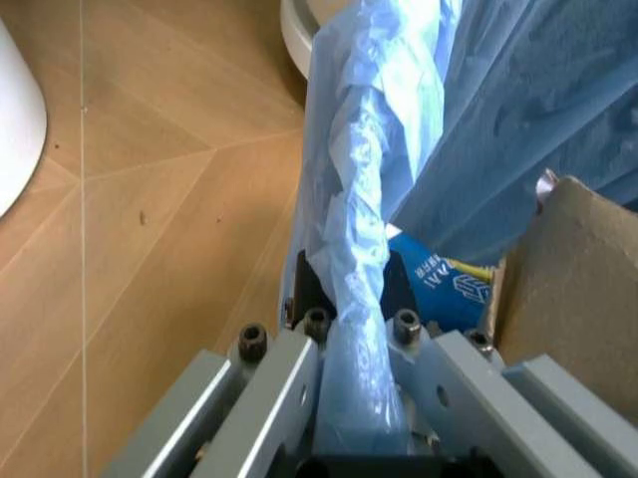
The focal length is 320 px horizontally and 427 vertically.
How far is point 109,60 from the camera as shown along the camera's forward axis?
583 millimetres

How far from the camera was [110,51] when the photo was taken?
592 mm

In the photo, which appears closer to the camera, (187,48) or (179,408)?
(179,408)

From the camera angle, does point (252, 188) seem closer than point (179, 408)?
No

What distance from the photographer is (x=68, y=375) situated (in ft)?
1.290

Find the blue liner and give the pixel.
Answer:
[360,289]

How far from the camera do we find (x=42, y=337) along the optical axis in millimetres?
403

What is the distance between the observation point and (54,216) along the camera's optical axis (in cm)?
46.0

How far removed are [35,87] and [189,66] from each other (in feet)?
0.771

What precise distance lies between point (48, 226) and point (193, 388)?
52.3 centimetres

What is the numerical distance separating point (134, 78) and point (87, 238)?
0.248 m

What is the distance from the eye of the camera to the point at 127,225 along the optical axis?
1.538 ft

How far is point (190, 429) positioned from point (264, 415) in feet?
0.057

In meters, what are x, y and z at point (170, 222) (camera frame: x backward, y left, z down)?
(-0.480, 0.219, -0.019)

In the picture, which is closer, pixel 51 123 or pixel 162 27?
pixel 51 123

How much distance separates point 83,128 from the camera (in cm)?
52.2

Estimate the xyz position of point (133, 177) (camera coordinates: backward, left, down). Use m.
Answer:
(-0.500, 0.288, -0.072)

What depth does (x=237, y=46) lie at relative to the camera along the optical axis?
2.095 ft
